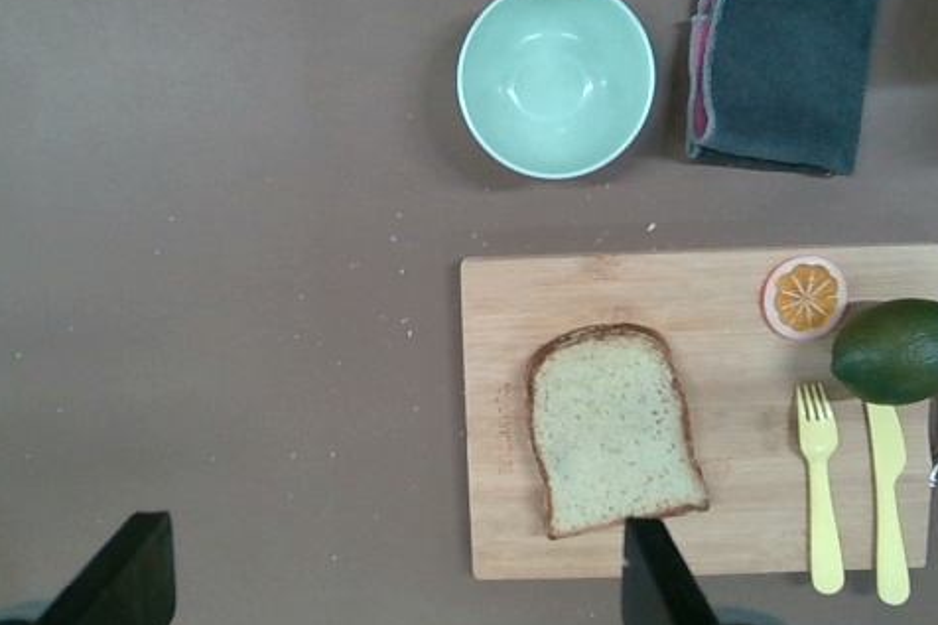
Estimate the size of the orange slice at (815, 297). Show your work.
Physical size ≈ 5.7 cm
Edges: (761, 297), (846, 297)
Size in pixels = 846 - 761 = 85 px
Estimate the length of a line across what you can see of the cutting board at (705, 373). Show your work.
Physical size ≈ 23.7 cm
Edges: (702, 250), (712, 573)
Size in pixels = √((712 - 702)² + (573 - 250)²) = 323 px
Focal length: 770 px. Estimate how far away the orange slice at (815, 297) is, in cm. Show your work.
Distance = focal length · physical size / size in pixels = 770 · 5.7 / 85 = 51.6 cm
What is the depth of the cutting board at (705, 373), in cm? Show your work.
Distance = focal length · physical size / size in pixels = 770 · 23.7 / 323 = 56.5 cm
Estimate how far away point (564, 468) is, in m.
0.54
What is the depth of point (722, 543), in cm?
54.5
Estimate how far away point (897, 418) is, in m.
0.52
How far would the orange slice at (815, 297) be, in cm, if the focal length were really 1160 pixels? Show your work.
Distance = focal length · physical size / size in pixels = 1160 · 5.7 / 85 = 77.8 cm
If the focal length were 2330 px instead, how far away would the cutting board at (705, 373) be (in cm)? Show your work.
Distance = focal length · physical size / size in pixels = 2330 · 23.7 / 323 = 171.0 cm
